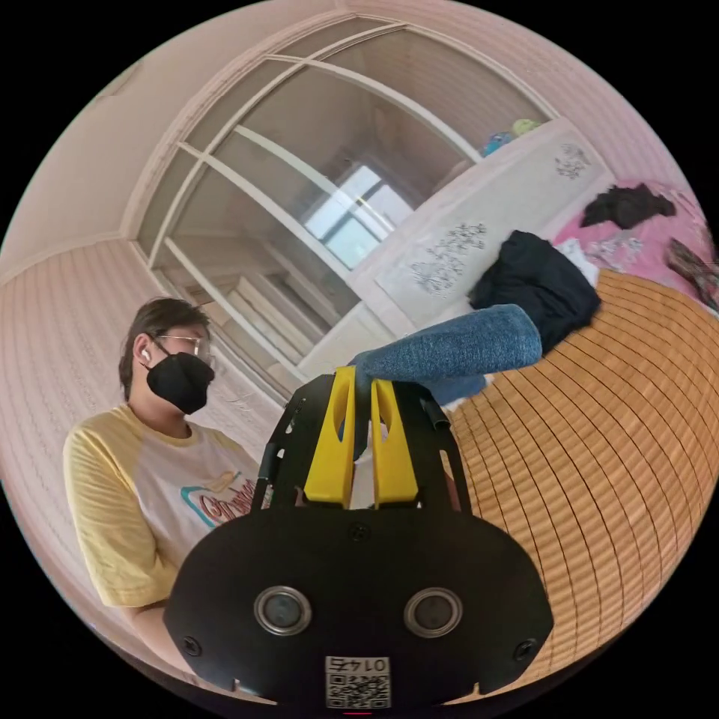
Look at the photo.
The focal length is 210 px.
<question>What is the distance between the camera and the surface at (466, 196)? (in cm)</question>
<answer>74.5 centimetres or so.</answer>
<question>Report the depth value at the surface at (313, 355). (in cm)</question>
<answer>Depth: 143.1 centimetres.</answer>
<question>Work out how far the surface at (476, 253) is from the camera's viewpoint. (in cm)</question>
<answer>About 84.4 centimetres from the camera.</answer>
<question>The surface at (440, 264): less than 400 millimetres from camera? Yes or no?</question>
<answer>No</answer>
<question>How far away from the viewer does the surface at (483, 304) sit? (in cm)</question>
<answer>69.6 centimetres.</answer>
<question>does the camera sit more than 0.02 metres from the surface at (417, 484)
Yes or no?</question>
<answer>Yes</answer>
